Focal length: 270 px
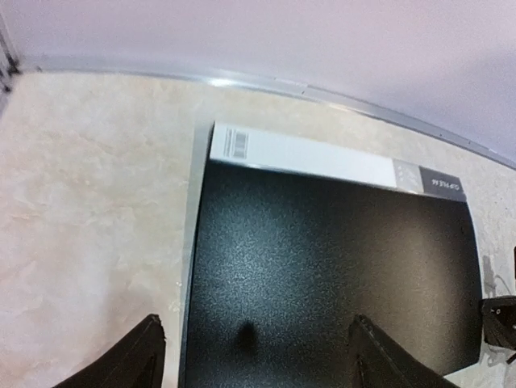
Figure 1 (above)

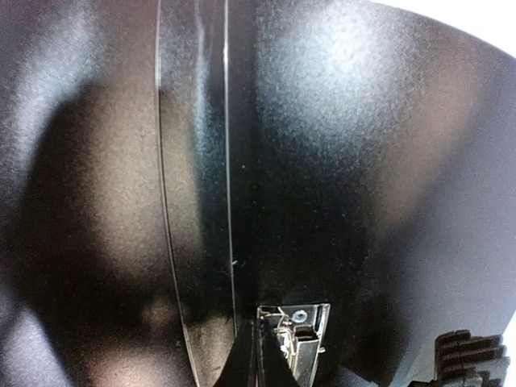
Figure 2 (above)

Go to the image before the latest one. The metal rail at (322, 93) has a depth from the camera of 13.0 inches.
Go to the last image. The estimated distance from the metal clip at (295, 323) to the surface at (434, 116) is 4.0 inches.
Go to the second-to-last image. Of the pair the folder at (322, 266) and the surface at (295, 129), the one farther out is the surface at (295, 129).
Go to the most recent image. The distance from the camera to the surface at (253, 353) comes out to 2.8 inches.
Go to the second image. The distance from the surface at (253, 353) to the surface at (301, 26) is 4.0 inches.
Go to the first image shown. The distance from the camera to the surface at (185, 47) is 10.6 inches.
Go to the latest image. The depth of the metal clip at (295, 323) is 3.8 inches.
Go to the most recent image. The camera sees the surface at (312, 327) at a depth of 3.9 inches.
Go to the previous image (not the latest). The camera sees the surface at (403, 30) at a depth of 9.5 inches.
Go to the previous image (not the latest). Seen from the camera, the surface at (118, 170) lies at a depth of 8.3 inches.
